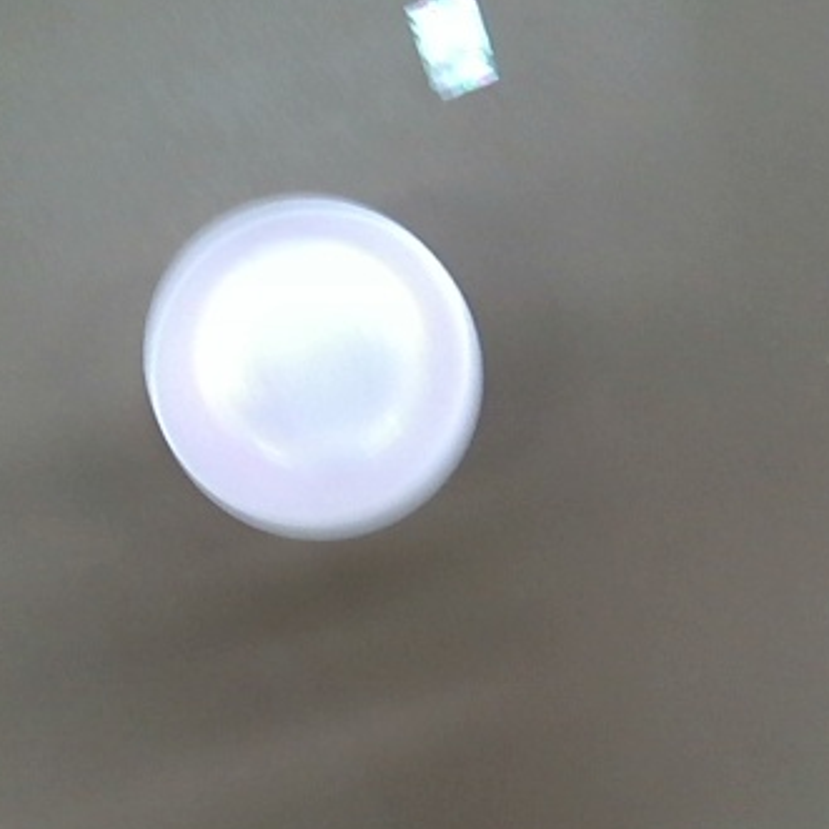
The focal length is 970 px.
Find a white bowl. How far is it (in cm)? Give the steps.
Location: (314, 366)
Endpoints: (313, 199), (313, 537)
Size in the image = 537 - 199 = 338 px
Actual size ≈ 13.5 cm
Depth = focal length * actual size / size in the image = 970 * 13.5 / 338 = 38.7 cm
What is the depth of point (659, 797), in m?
0.483
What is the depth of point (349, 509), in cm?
40.8
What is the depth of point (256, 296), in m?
0.386
